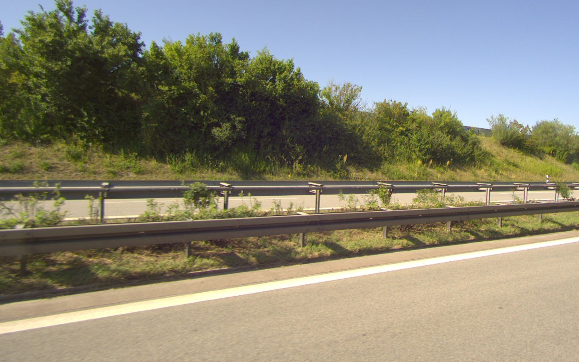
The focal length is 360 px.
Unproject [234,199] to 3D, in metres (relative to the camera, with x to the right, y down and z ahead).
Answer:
(-0.97, 0.33, 6.61)

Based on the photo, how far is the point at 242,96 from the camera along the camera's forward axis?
80.0 feet

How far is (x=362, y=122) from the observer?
32.0 meters

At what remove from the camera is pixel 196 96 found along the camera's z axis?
23.2 meters

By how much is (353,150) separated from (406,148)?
6765 mm

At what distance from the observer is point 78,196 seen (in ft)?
20.2

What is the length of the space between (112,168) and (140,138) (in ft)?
10.2

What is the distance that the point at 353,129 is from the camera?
95.6 feet

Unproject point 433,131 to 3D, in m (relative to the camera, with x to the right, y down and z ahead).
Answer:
(14.02, -4.66, 34.33)

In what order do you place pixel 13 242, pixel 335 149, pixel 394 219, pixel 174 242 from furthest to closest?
1. pixel 335 149
2. pixel 394 219
3. pixel 174 242
4. pixel 13 242

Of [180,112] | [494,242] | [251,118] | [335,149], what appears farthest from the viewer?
[335,149]

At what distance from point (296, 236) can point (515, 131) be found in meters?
48.6

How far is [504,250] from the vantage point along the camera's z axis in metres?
7.05

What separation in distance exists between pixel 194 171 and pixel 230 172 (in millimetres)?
2204

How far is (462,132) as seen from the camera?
127 ft

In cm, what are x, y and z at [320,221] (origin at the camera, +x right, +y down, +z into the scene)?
(54, 68, 633)

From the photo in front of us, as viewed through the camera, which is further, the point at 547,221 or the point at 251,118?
the point at 251,118

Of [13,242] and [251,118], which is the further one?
[251,118]

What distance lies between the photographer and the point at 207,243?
608 centimetres

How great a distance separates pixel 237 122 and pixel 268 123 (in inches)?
154

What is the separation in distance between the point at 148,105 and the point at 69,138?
14.6 ft

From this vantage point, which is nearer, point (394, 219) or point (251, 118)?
point (394, 219)

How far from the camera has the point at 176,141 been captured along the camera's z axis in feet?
74.5
